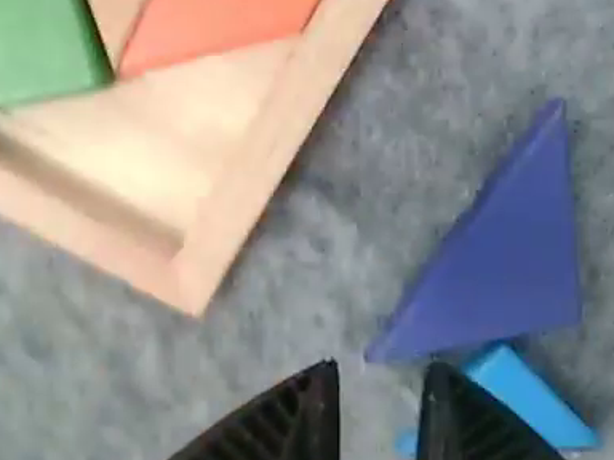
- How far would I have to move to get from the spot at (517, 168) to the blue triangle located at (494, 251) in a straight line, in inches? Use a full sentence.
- distance from the spot at (517, 168) to the blue triangle located at (494, 251) is roughly 0.7 inches
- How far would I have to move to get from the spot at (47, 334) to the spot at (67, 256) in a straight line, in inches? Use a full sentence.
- distance from the spot at (47, 334) to the spot at (67, 256) is roughly 0.8 inches
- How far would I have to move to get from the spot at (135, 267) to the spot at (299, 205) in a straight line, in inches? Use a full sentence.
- distance from the spot at (135, 267) to the spot at (299, 205) is roughly 1.4 inches
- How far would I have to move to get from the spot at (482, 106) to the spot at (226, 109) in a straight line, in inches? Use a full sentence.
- distance from the spot at (482, 106) to the spot at (226, 109) is roughly 2.0 inches
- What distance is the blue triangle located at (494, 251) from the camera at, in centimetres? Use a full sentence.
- The blue triangle located at (494, 251) appears at a camera distance of 14.4 centimetres.
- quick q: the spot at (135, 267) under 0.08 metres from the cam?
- no
